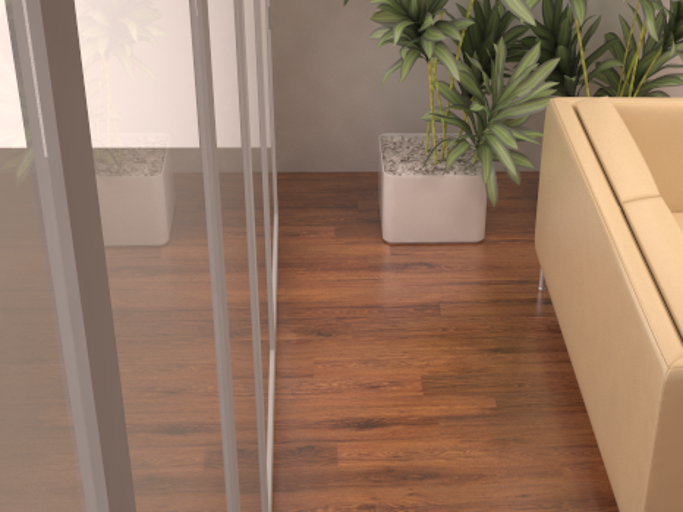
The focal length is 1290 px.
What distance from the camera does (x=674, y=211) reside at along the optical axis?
15.6 ft

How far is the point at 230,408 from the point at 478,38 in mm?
3474

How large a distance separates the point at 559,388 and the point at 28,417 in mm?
3886

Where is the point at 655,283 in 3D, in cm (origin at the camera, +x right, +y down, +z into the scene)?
(86, 7, 350)

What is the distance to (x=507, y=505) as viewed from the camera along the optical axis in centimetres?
387

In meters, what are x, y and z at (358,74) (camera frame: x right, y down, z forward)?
(0.08, -0.79, 5.74)

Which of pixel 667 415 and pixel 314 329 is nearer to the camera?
pixel 667 415

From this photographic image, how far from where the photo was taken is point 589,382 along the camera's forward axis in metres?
3.95

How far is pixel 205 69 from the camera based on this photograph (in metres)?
1.80

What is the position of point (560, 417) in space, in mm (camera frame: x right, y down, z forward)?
(734, 540, 4275)

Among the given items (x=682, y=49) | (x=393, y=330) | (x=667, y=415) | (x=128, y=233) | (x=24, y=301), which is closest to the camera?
(x=24, y=301)

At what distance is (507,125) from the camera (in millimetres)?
5220

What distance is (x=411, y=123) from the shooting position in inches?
231

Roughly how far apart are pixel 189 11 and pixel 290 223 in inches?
152

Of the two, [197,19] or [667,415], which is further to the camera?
[667,415]

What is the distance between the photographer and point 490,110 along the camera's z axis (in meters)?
5.06

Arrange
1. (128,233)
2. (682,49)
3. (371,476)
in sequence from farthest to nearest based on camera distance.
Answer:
(682,49)
(371,476)
(128,233)

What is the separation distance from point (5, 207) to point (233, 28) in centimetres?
203

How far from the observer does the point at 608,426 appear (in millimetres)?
3690

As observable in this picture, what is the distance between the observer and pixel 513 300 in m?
4.96

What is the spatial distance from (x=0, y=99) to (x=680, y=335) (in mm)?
2824

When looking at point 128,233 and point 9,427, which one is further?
point 128,233

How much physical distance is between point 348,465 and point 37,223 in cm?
343
